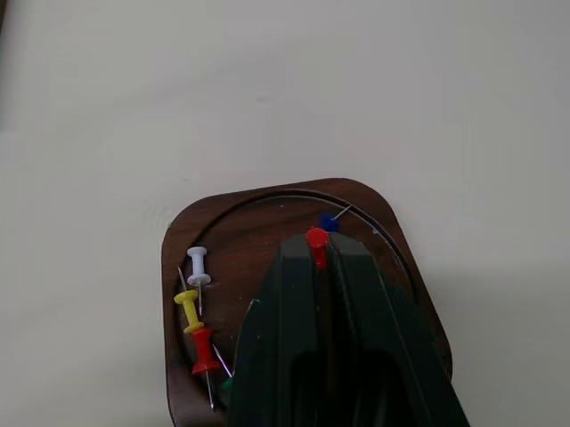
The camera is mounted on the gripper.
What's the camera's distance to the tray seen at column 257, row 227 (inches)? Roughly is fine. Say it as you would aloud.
Five inches
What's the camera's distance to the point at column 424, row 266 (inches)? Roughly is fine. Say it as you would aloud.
Six inches
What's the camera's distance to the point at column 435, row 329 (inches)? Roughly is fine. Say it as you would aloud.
Five inches
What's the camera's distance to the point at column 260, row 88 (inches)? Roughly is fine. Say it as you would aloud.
Seven inches
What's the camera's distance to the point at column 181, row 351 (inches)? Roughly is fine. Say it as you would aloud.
Four inches
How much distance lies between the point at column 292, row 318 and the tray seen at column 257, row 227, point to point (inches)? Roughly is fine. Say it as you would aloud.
Three inches
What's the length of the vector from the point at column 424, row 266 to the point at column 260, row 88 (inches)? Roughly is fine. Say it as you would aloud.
Five inches
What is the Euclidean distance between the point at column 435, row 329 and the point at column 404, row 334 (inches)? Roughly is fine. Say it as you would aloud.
Three inches
